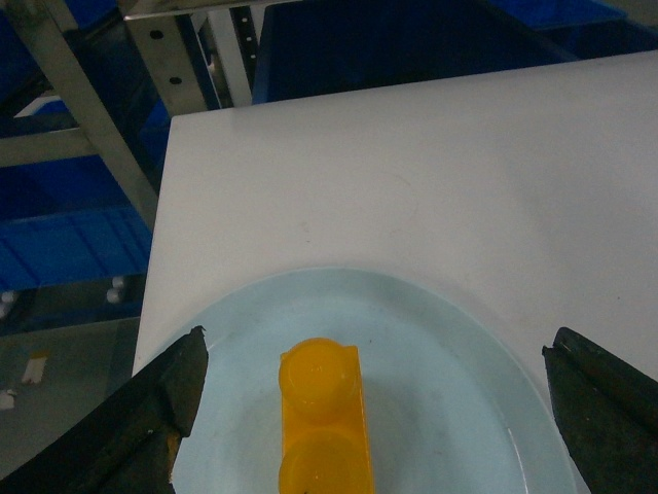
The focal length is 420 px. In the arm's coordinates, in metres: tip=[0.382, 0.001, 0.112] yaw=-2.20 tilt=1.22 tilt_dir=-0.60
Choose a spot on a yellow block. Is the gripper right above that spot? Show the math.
Yellow block: pixel (321, 418)
Spot straight below the gripper: (379, 453)
Gap right in the picture ~ -0.017 m
Gap up in the picture ~ -0.002 m
Picture right, in the arm's axes = (cos(yaw), sin(yaw)) = (cos(-2.20), sin(-2.20)) = (-0.589, -0.808)
Picture up, in the arm's axes = (-sin(yaw), cos(yaw)) = (0.808, -0.589)
Move = gap right * picture right + gap up * picture up = -0.017 * (-0.589, -0.808) + (-0.002) * (0.808, -0.589) = (0.008, 0.015) m
New position = tip + move = (0.382, 0.001) + (0.008, 0.015) = (0.390, 0.016) m
Length of the move = sqrt(0.008**2 + 0.015**2) = 0.017 m
Lined up (within 0.02 m)? 0.017 < 0.02, so yes
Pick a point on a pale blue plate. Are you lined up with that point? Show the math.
Pale blue plate: pixel (433, 350)
Spot straight below the gripper: (379, 453)
Gap right in the picture ~ 0.030 m
Gap up in the picture ~ 0.044 m
Picture right, in the arm's axes = (cos(yaw), sin(yaw)) = (cos(-2.20), sin(-2.20)) = (-0.589, -0.808)
Picture up, in the arm's axes = (-sin(yaw), cos(yaw)) = (0.808, -0.589)
Move = gap right * picture right + gap up * picture up = 0.030 * (-0.589, -0.808) + 0.044 * (0.808, -0.589) = (0.018, -0.050) m
New position = tip + move = (0.382, 0.001) + (0.018, -0.050) = (0.400, -0.049) m
Length of the move = sqrt(0.018**2 + (-0.050)**2) = 0.053 m
Lined up (within 0.02 m)? 0.053 >= 0.02, so no
